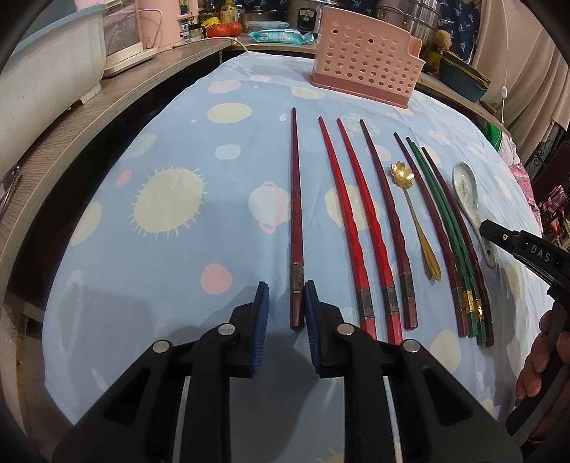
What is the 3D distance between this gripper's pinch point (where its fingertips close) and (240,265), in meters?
0.031

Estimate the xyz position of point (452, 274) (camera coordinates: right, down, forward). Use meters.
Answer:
(0.133, 0.035, 0.135)

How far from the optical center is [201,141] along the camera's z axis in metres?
0.193

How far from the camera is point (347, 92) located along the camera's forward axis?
0.297m

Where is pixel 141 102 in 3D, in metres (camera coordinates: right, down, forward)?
(-0.215, -0.192, 0.232)

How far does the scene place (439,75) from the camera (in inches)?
21.66

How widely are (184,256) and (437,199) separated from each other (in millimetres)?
227

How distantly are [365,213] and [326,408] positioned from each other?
0.138m

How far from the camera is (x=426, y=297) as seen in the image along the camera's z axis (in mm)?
127

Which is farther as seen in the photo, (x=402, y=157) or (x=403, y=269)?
(x=402, y=157)

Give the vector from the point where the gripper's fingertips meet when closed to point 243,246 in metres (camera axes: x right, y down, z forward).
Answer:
(-0.027, -0.025, 0.007)

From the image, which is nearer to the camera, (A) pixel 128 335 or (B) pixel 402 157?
(A) pixel 128 335

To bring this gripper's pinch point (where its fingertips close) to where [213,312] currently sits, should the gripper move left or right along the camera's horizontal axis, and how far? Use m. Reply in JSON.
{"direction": "left", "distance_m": 0.041}

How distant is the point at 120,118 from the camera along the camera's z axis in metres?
0.201

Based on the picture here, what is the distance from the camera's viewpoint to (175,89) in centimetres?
29.9

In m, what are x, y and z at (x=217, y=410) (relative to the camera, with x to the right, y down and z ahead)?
(-0.017, 0.044, 0.038)

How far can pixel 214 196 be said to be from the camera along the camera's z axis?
0.516 feet

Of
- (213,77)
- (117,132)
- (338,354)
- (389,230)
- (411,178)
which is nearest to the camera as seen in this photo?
(338,354)

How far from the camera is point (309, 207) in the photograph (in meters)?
0.160

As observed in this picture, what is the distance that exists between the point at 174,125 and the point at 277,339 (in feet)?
0.799

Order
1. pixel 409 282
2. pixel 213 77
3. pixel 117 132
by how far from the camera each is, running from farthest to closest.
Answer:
pixel 213 77, pixel 117 132, pixel 409 282

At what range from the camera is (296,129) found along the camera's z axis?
0.696 ft

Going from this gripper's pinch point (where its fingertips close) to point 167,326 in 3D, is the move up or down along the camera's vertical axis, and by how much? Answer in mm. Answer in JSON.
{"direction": "down", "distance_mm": 21}

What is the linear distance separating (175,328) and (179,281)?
2.9 cm

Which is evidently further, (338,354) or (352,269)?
(352,269)

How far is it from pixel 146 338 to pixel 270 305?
80 mm

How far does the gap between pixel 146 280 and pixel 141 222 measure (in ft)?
0.159
